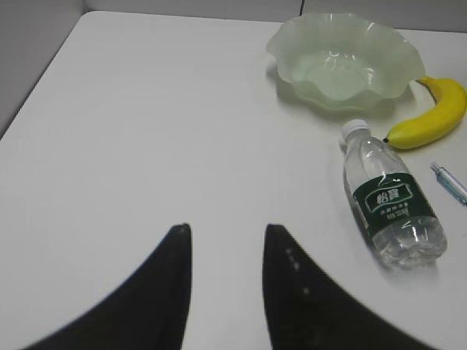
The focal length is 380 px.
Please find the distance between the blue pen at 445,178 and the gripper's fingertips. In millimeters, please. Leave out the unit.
426
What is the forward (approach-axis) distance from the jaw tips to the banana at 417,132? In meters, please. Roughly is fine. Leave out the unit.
0.35
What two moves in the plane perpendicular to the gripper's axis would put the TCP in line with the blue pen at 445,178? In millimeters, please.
right: 263; down: 120
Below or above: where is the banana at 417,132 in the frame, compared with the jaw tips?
above
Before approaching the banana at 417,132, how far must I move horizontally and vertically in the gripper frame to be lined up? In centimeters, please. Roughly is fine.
right: 24; down: 7
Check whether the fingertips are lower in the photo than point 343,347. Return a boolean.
false
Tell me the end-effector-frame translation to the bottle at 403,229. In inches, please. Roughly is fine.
right: 6; down: 5; forward: 8
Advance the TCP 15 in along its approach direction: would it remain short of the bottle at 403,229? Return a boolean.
false
